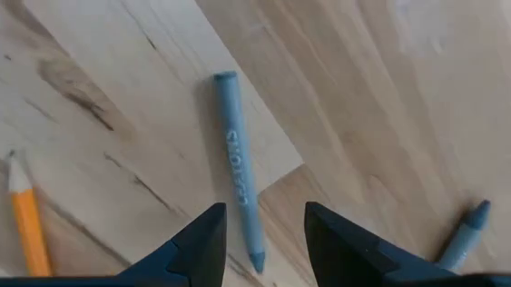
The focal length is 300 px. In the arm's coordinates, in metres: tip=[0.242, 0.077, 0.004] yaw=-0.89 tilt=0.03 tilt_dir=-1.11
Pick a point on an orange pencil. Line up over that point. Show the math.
Orange pencil: pixel (28, 218)
Spot straight below the gripper: (265, 195)
Error right in the picture ~ -0.094 m
Error up in the picture ~ -0.005 m
Picture right, in the arm's axes = (cos(yaw), sin(yaw)) = (cos(-0.89), sin(-0.89)) = (0.629, -0.777)
Picture up, in the arm's axes = (-sin(yaw), cos(yaw)) = (0.777, 0.629)
Move = error right * picture right + error up * picture up = -0.094 * (0.629, -0.777) + (-0.005) * (0.777, 0.629) = (-0.063, 0.070) m
Goal = tip + move = (0.242, 0.077) + (-0.063, 0.070) = (0.179, 0.147) m
Distance to move = sqrt((-0.063)**2 + 0.070**2) = 0.094 m
Lined up before moving (within 0.02 m)? 0.094 >= 0.02, so no
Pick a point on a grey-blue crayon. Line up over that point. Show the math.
Grey-blue crayon: pixel (240, 168)
Spot straight below the gripper: (265, 195)
Error right in the picture ~ -0.010 m
Error up in the picture ~ 0.013 m
Picture right, in the arm's axes = (cos(yaw), sin(yaw)) = (cos(-0.89), sin(-0.89)) = (0.629, -0.777)
Picture up, in the arm's axes = (-sin(yaw), cos(yaw)) = (0.777, 0.629)
Move = error right * picture right + error up * picture up = -0.010 * (0.629, -0.777) + 0.013 * (0.777, 0.629) = (0.004, 0.016) m
Goal = tip + move = (0.242, 0.077) + (0.004, 0.016) = (0.246, 0.093) m
Distance to move = sqrt(0.004**2 + 0.016**2) = 0.016 m
Lined up before moving (within 0.02 m)? 0.016 < 0.02, so yes
